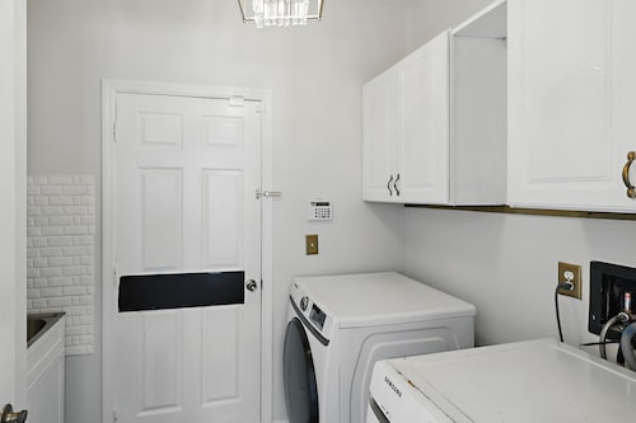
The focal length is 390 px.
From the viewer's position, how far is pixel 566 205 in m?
1.14

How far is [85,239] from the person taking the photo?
1911mm

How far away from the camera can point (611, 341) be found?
1374 mm

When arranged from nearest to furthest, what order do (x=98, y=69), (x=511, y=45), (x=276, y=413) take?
(x=511, y=45), (x=98, y=69), (x=276, y=413)

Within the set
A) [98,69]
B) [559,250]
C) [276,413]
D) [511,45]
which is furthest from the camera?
[276,413]

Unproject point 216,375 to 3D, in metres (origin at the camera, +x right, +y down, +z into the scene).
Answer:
(-0.58, 0.92, 2.19)

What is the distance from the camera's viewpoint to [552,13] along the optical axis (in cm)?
116

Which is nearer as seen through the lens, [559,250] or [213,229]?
[559,250]

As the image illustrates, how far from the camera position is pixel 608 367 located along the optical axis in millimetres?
1282

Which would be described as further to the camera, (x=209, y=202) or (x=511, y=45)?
(x=209, y=202)

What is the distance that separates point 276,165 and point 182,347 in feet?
3.77

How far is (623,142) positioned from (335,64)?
1.69 meters

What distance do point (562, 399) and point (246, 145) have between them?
1.75 metres

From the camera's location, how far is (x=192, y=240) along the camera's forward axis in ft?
6.95

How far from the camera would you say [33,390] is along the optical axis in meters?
1.47

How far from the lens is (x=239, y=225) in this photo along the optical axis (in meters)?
2.21

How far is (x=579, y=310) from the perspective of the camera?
150 cm

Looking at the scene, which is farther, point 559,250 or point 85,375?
point 85,375

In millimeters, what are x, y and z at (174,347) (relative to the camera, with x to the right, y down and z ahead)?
(-790, 746, 2105)

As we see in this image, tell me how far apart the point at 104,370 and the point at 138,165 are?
42.6 inches

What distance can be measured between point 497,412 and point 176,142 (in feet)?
5.96

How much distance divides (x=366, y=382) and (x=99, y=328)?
1378mm

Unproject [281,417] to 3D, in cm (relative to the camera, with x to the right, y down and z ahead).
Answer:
(-22, 120, 231)
